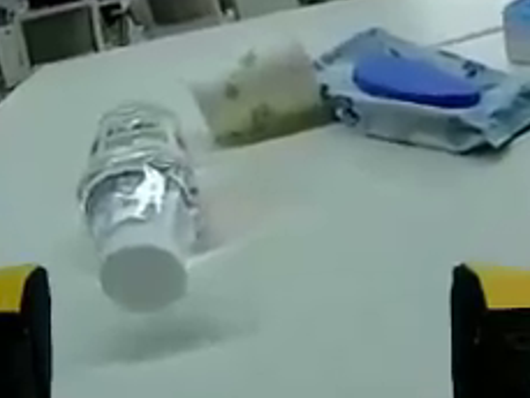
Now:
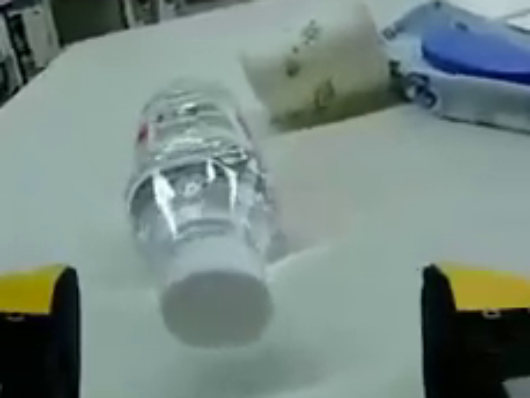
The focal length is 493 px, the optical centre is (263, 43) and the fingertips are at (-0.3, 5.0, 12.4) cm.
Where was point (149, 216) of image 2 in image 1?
[98, 214]
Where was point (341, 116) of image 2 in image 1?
[277, 134]
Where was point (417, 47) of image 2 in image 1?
[349, 72]
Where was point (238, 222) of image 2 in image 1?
[165, 216]
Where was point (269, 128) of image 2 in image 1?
[213, 145]
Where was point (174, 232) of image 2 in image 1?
[117, 221]
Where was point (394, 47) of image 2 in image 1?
[329, 72]
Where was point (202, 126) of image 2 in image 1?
[143, 139]
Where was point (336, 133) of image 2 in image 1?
[271, 149]
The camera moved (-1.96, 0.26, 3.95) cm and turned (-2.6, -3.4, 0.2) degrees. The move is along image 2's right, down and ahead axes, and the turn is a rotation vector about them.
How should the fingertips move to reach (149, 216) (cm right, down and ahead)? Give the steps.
Match in image 1: (98, 214)
Lens distortion: too large to triangulate
Estimated depth ~ 15.9 cm
Right of the camera ~ -3.9 cm
Down from the camera ~ 5.9 cm
From the fingertips = (right, down, depth) - fingertips = (-3.9, 5.9, 15.9) - (-0.3, 5.0, 12.4) = (-3.6, 0.9, 3.5) cm
Between the fingers? no
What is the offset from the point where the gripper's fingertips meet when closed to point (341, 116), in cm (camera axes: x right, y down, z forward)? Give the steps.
Match in image 1: (277, 134)
Lens distortion: small
Without the rotation = (277, 134) rotated by (2.6, 3.4, -0.2) degrees = (306, 111)
Disparity in x = 306 - 341 = -35 px
Pixels from centre = 306 - 263 = 43 px
Depth = (focal length * move right - pixels from centre * move ahead) / disparity = (493 * (-1.96) - 43 * 3.95) / (-35) = (-966.28 - 169.85) / (-35) = -1136.13 / (-35) = 32.5 cm
Right of the camera = (x - centre x) * depth / focal length = (341 - 263) * 32.5 / 493 = 5.1 cm
Down from the camera = (y - centre y) * depth / focal length = (116 - 43) * 32.5 / 493 = 4.8 cm
From the fingertips = (right, down, depth) - fingertips = (5.1, 4.8, 32.5) - (-0.3, 5.0, 12.4) = (5.4, -0.2, 20.1) cm
Between the fingers? no
